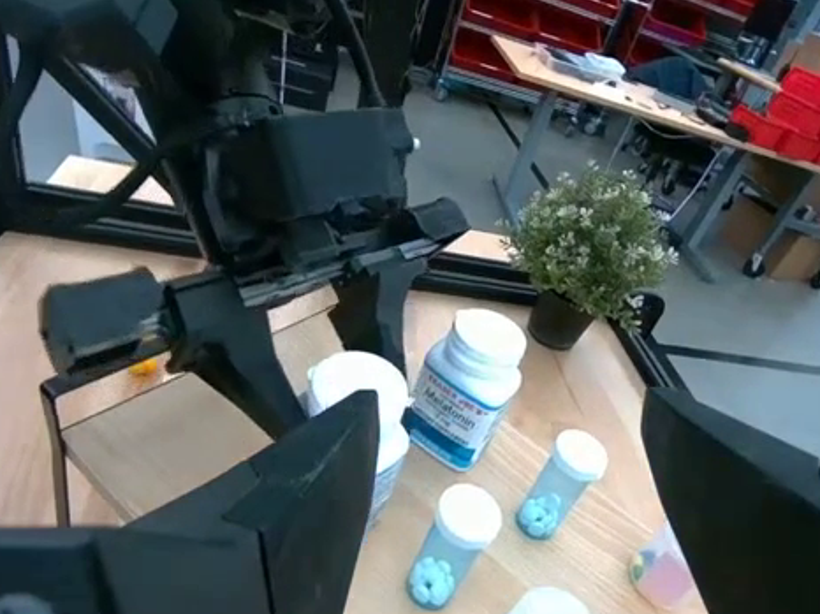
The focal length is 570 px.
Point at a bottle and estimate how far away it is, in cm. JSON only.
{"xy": [470, 379], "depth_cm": 28.8}
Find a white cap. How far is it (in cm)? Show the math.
Pixel: (470, 518)
Opposite edges: (468, 484), (468, 548)
Apparent size = 548 - 484 = 64 px
Actual size ≈ 2.4 cm
Distance = focal length * actual size / apparent size = 570 * 2.4 / 64 = 21.4 cm
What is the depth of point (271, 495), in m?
0.065
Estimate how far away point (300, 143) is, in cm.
19.0
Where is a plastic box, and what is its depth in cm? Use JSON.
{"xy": [810, 87], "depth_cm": 260.3}
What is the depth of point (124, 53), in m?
0.182
